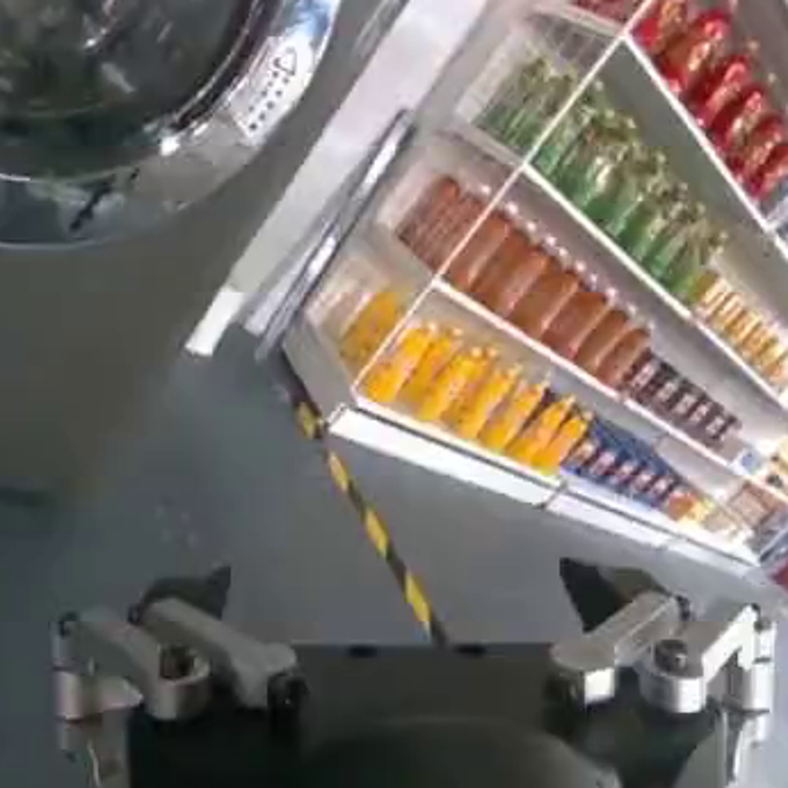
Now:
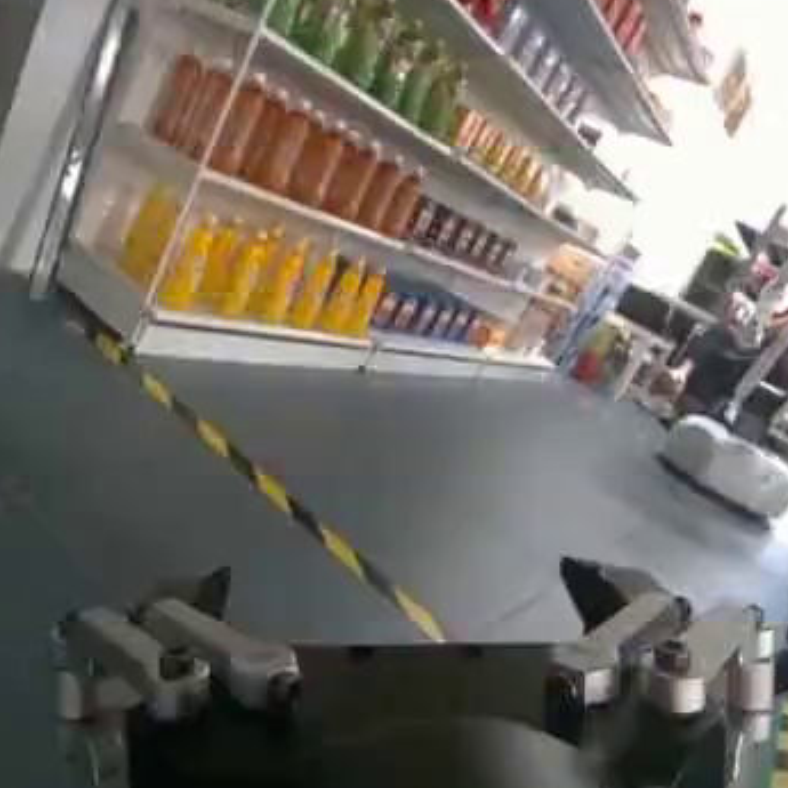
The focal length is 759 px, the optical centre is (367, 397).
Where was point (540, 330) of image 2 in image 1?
[749, 518]
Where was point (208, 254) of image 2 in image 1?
[421, 357]
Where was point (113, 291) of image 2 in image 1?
[325, 369]
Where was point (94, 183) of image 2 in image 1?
[338, 269]
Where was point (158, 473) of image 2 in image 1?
[314, 549]
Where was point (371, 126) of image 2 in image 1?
[610, 273]
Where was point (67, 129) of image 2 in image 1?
[328, 216]
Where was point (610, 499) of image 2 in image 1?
[787, 729]
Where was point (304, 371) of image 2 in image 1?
[484, 491]
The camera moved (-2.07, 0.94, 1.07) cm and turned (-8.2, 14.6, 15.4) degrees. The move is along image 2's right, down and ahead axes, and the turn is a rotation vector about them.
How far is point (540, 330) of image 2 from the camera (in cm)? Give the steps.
Same point in image 1: (749, 518)
Lens distortion: small
Without the rotation = (749, 518) rotated by (8.2, -14.6, -15.4) degrees = (533, 332)
Parallax in x = 533 − 540 = -7 px, too small to triangulate
Depth by eye ≈ 401.1 cm
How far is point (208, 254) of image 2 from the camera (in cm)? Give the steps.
Same point in image 1: (421, 357)
Lens distortion: small
Without the rotation = (421, 357) rotated by (8.2, -14.6, -15.4) degrees = (199, 259)
Parallax in x = 199 − 208 = -9 px, too small to triangulate
Depth by eye ≈ 174.6 cm
